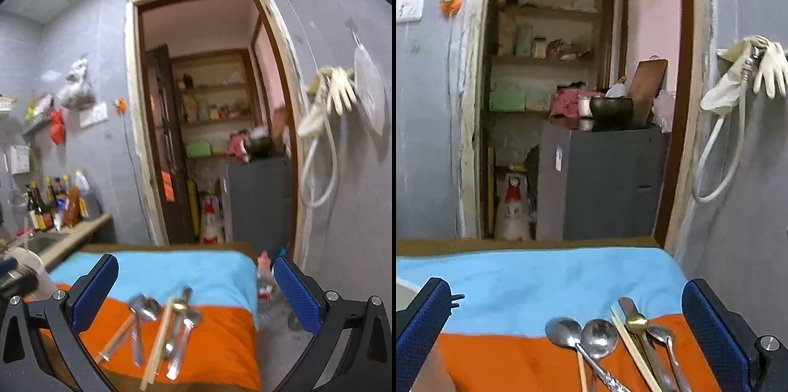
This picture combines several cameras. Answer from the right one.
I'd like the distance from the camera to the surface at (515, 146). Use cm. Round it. 196 cm or so.
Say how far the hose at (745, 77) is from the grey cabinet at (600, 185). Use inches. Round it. Best guess: 30 in.
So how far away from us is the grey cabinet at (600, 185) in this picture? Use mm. Roughly 1263 mm from the viewpoint.
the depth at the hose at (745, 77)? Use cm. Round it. 70 cm from the camera.
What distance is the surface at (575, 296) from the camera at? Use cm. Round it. About 36 cm from the camera.
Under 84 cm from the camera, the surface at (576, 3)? no
